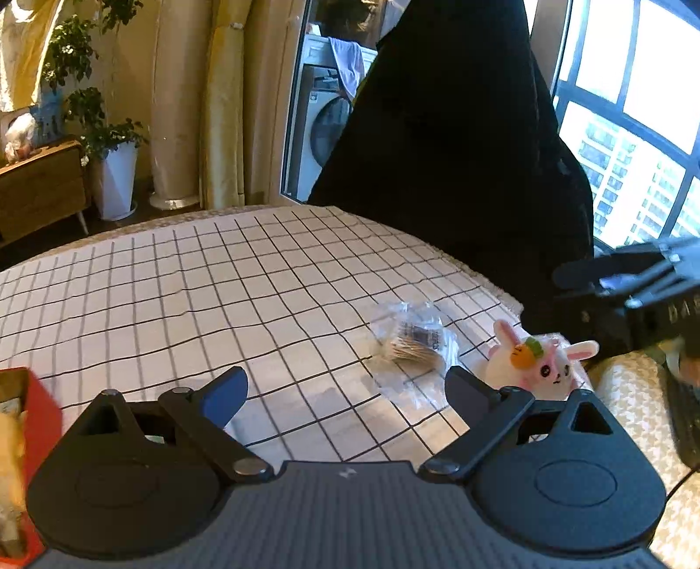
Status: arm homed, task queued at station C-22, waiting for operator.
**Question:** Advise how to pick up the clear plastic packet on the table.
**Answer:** Pinch it gently around its firmer middle, since the loose plastic could slip or crumple.

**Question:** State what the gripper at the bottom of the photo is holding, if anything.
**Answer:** The gripper is open and does not appear to be holding anything.

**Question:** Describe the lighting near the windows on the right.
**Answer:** Bright daylight comes through the windows, leaving parts of the view outside washed out.

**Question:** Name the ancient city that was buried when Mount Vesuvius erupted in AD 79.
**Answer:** Pompeii was buried by the eruption, as was nearby Herculaneum.

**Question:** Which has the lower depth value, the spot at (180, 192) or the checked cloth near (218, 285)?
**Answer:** The checked cloth near (218, 285)

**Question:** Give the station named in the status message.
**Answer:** Station C-22

